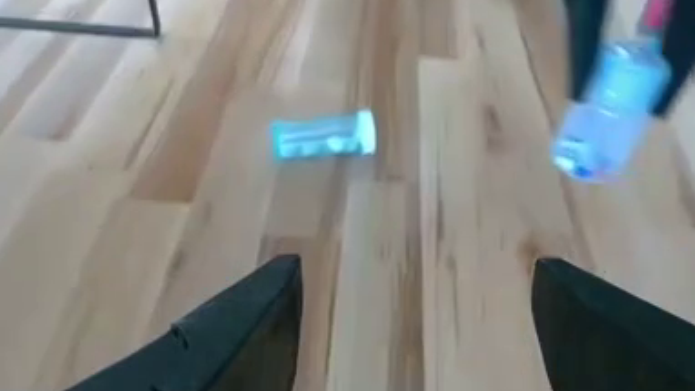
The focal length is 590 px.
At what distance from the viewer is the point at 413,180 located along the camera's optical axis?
36.2 centimetres

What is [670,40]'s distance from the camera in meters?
0.261

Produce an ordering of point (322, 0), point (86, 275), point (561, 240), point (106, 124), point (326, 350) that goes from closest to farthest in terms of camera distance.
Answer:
1. point (326, 350)
2. point (86, 275)
3. point (561, 240)
4. point (106, 124)
5. point (322, 0)

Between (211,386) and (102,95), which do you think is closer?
(211,386)

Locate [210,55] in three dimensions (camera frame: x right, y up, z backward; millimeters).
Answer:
(-104, 107, -451)

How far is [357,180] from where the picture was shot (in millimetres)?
360

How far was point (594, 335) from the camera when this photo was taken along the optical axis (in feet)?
0.272

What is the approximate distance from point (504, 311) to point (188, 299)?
0.522ft

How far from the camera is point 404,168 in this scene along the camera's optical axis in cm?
36.9

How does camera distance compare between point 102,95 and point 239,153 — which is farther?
point 102,95

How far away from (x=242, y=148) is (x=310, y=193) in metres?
0.059

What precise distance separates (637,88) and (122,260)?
0.267 meters

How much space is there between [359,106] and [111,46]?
0.652 feet

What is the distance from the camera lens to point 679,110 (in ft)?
1.393

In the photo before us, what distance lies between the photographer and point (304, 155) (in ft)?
1.220

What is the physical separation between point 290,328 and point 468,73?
1.265 ft

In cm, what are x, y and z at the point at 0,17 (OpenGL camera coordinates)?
(-27.7, 14.3, -47.8)

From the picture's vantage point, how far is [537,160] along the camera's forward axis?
0.379m

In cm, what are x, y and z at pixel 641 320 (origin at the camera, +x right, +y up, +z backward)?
(3.9, -1.7, -7.7)

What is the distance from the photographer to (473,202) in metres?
0.350

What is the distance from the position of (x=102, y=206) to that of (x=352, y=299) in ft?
0.500

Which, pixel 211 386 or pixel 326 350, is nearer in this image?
pixel 211 386

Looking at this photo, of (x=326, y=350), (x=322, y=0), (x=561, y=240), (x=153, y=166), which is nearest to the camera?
(x=326, y=350)
